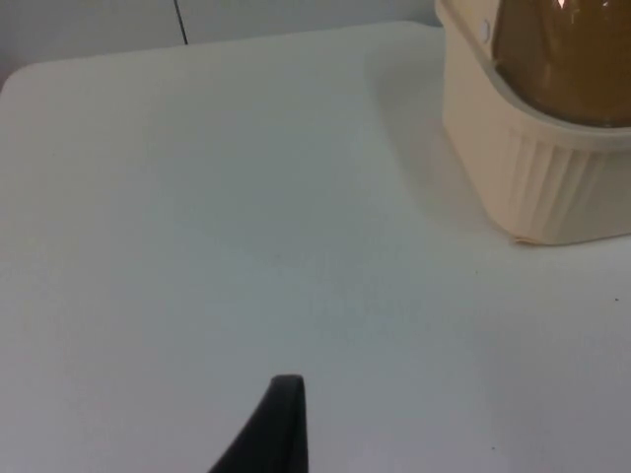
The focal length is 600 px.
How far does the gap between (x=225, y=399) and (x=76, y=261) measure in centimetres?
19.3

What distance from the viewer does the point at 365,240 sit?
51.1 centimetres

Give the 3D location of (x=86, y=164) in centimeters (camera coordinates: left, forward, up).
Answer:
(23.0, 60.0, 8.2)

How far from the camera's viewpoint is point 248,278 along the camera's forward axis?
0.490 meters

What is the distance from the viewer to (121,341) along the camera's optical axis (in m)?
0.456

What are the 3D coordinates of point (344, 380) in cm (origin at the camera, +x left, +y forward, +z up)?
(-1.8, 42.3, -9.3)

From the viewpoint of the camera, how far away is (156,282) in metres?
0.493

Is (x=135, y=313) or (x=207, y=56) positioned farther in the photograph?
(x=207, y=56)

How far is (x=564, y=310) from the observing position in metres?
0.454

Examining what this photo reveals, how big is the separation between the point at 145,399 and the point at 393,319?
0.187m

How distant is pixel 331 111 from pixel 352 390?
32.6 centimetres

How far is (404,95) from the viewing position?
25.58 inches

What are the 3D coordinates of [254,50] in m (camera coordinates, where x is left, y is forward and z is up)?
(0.077, 0.726, 0.235)

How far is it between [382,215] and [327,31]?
1.065 feet

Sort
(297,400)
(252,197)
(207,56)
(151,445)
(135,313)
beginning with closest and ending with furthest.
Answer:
(297,400)
(151,445)
(135,313)
(252,197)
(207,56)

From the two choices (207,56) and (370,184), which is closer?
(370,184)

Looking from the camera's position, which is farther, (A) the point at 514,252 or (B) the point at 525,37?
(A) the point at 514,252

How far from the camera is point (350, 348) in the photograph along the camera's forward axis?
44.1 centimetres

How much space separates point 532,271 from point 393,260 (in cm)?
10.9

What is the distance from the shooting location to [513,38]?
0.435 meters

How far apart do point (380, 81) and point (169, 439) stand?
0.443 meters

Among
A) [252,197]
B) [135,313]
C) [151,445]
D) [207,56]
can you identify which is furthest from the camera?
[207,56]

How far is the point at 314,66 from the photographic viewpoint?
2.285 ft
